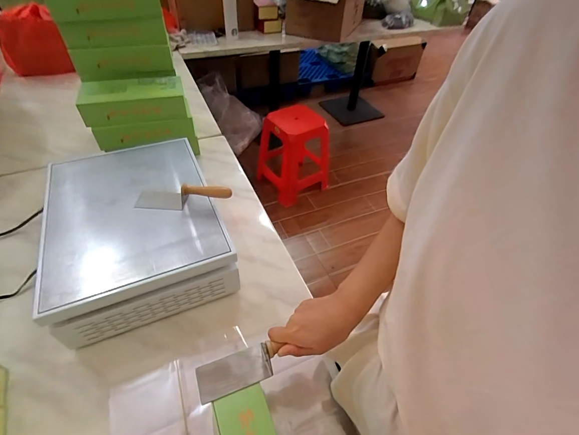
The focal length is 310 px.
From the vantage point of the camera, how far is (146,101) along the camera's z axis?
2.652ft

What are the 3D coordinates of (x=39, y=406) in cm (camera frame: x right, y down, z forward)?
(-40.4, 30.5, 49.8)

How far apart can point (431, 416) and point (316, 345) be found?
15.4 cm

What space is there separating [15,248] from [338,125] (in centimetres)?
226.2

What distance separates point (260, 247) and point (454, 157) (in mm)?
554

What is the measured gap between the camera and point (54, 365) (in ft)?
1.751

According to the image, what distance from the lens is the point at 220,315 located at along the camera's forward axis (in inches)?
24.32

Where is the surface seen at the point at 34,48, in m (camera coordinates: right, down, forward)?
(-1.055, -0.698, 1.278)

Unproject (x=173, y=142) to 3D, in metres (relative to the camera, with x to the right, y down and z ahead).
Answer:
(-0.296, -0.191, 0.783)

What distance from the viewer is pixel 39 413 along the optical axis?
1.613 feet

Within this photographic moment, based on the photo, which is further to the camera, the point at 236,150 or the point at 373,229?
the point at 236,150

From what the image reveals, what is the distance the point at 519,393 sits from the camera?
20.6 cm

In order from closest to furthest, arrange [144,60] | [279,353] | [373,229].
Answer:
[279,353]
[144,60]
[373,229]

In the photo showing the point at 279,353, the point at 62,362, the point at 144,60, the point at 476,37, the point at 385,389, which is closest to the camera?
the point at 476,37

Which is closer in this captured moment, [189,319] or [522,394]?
[522,394]

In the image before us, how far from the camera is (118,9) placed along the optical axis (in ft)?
2.554

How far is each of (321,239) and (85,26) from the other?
1306 mm

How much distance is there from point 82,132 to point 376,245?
101.1 centimetres

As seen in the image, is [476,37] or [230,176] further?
[230,176]

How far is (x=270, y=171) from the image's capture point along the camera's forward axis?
6.357ft

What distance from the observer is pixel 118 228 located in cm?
57.9

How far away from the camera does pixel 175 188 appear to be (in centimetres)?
66.8

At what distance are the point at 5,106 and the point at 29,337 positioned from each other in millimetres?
1010
